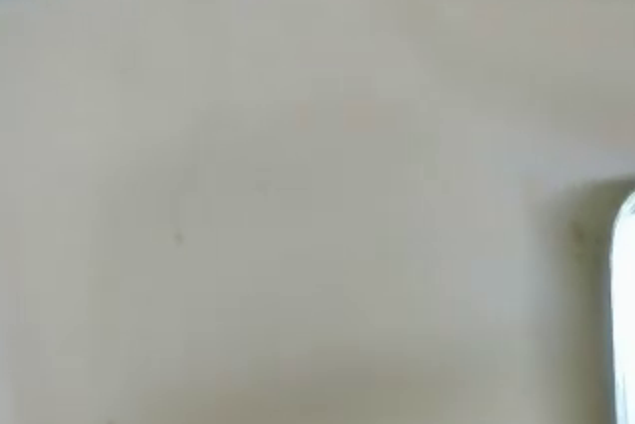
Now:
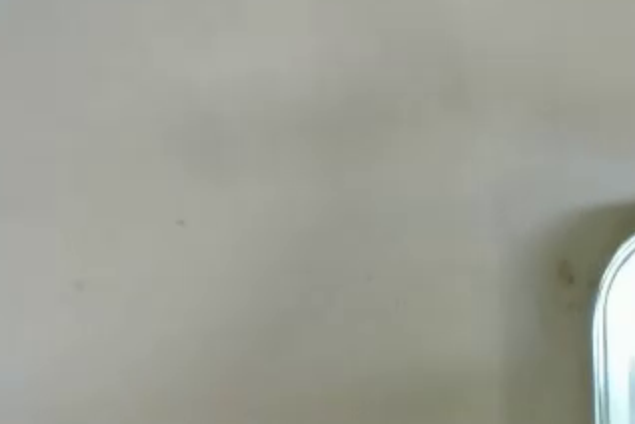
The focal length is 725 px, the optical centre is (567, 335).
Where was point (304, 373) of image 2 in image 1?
[372, 317]
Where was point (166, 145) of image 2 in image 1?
[260, 134]
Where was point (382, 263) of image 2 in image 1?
[436, 230]
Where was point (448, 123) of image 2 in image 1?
[486, 124]
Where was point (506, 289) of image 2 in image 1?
[530, 250]
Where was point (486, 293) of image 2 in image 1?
[515, 253]
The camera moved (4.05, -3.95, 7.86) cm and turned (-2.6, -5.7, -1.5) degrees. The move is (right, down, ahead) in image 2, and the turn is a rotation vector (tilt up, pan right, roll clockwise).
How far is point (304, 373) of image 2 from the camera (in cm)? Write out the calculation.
Match in image 1: (372, 317)
Lens distortion: too large to triangulate
Depth ≈ 25.8 cm
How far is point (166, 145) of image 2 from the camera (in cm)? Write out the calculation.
Match in image 1: (260, 134)
Lens distortion: too large to triangulate
Depth ≈ 23.5 cm
